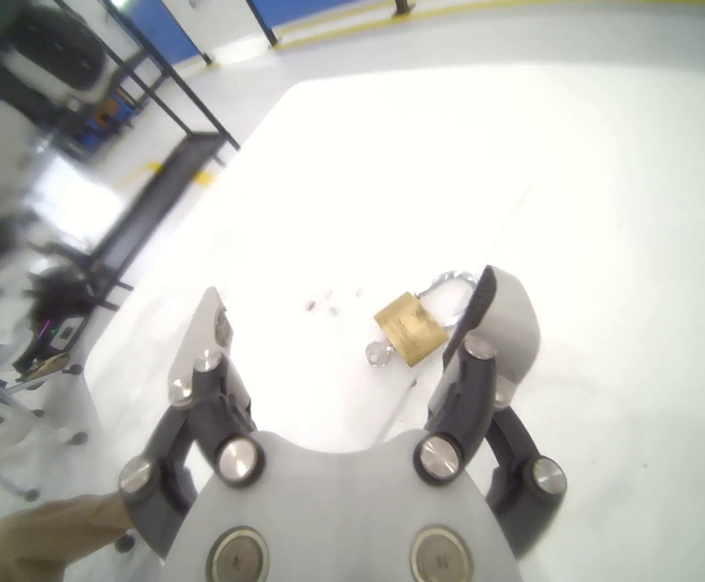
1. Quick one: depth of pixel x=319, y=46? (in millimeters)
Approx. 2015 millimeters
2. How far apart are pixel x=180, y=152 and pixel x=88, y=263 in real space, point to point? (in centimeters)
Approx. 60 centimeters
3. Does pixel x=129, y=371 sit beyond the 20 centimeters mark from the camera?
Yes
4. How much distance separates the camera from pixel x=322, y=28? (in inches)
Approx. 84 inches
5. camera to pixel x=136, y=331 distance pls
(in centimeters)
Approx. 35 centimeters
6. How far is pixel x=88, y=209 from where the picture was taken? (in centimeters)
Approx. 237 centimeters
